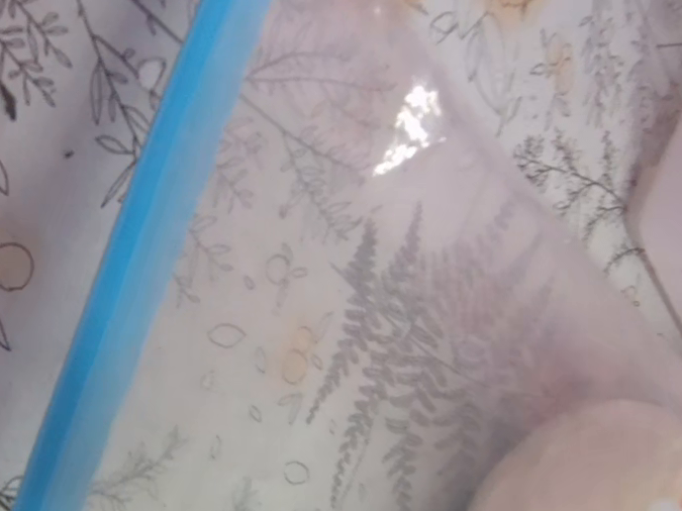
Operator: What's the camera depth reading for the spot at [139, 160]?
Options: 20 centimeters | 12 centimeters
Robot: 12 centimeters
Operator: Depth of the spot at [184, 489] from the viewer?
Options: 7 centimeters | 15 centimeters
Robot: 15 centimeters
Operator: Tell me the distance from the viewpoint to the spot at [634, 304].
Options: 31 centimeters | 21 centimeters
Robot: 31 centimeters
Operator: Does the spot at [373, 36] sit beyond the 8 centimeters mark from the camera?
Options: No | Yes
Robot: Yes
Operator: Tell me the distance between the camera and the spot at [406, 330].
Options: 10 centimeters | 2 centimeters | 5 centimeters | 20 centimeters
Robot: 20 centimeters
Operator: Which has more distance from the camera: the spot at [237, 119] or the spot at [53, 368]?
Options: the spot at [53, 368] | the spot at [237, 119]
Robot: the spot at [237, 119]
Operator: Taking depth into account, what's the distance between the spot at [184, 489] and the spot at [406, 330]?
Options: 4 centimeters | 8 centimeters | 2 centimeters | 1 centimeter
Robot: 8 centimeters
